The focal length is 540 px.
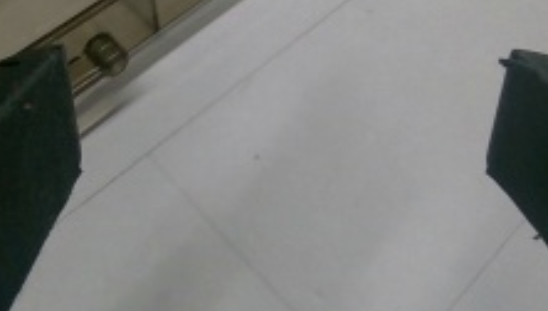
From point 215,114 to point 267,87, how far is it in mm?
20

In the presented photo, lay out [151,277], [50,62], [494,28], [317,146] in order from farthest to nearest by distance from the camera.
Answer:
[494,28], [317,146], [151,277], [50,62]

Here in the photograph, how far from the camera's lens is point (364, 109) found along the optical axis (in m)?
0.176

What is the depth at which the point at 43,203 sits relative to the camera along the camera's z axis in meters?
0.086

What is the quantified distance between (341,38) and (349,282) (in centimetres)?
8.4

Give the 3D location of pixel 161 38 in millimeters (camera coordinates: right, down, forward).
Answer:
(-39, -41, 182)

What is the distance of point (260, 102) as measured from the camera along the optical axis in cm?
17.5

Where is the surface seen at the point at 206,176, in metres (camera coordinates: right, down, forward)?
(-0.021, 0.006, 0.163)

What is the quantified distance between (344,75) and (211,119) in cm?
4.8

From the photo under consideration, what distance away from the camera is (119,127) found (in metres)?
0.167

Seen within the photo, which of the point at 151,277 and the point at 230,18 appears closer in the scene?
the point at 151,277

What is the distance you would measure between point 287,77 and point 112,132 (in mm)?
60

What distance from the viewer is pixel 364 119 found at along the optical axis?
0.175 m

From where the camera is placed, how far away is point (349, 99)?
0.582ft

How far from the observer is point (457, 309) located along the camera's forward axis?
15.3cm

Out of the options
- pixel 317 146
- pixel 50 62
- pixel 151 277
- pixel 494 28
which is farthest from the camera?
pixel 494 28

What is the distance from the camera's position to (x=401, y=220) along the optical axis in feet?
0.531

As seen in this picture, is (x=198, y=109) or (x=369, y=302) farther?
(x=198, y=109)

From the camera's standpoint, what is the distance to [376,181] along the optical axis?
0.167 meters

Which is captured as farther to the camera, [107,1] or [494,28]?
[494,28]

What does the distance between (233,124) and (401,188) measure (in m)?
0.056

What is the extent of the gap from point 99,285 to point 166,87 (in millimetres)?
65

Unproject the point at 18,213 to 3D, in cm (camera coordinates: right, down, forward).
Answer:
(-3.8, 0.9, 7.8)
